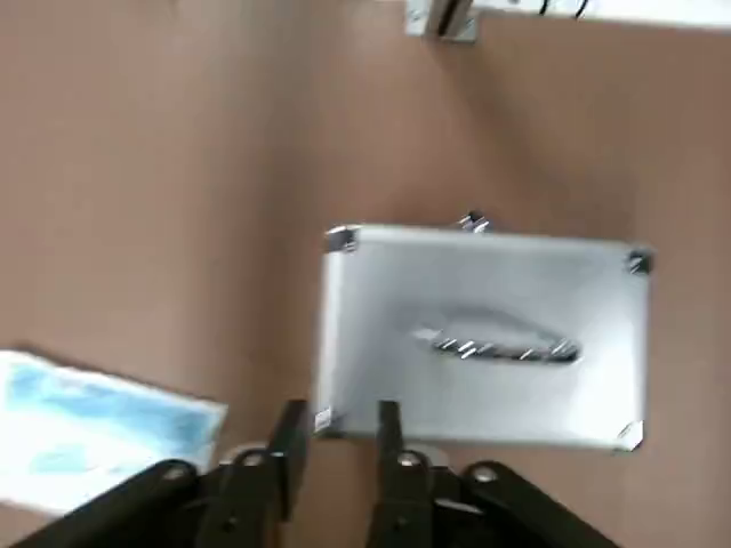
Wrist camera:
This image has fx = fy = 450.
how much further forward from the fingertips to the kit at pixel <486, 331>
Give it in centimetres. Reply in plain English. Depth-wise, along the approach, the kit at pixel <486, 331> lies in front of the fingers by 19.9 cm.
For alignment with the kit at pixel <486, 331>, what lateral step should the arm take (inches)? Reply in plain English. The left/right displacement of the kit at pixel <486, 331> relative to the tool tip is 3.9 in right.
